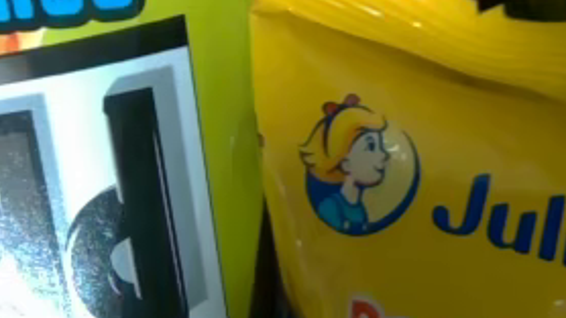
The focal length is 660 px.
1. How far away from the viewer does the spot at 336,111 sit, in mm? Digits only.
68
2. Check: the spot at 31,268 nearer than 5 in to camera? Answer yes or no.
Yes.
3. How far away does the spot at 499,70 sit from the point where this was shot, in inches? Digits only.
3
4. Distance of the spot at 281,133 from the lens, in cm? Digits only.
7
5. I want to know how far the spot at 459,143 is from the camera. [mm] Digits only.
66
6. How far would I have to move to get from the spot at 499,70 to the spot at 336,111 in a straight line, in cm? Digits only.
2
